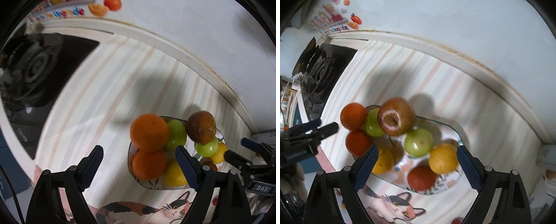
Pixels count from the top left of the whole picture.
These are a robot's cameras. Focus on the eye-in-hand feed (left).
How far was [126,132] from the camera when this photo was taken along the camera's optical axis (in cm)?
21.7

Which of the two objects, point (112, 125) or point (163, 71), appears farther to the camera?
point (163, 71)

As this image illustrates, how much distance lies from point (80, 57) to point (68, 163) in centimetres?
27.2

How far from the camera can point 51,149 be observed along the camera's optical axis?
0.606ft

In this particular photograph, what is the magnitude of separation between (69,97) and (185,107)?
0.282 m

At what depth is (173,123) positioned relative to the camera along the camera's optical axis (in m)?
0.184

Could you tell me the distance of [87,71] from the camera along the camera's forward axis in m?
0.223

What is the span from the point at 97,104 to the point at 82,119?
0.155ft

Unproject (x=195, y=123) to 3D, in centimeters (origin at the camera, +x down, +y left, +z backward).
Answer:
(1.0, -9.8, -16.3)

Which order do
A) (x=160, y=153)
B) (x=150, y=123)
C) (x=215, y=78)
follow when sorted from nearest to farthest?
(x=150, y=123)
(x=160, y=153)
(x=215, y=78)

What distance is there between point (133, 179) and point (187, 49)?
0.350 meters

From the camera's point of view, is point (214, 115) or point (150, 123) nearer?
point (150, 123)

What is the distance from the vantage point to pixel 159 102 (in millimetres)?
236

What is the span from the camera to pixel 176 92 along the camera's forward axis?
247mm

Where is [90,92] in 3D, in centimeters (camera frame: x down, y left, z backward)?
(-5.5, 10.9, -21.8)

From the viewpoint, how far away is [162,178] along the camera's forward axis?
20.1 centimetres

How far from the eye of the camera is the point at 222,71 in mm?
207
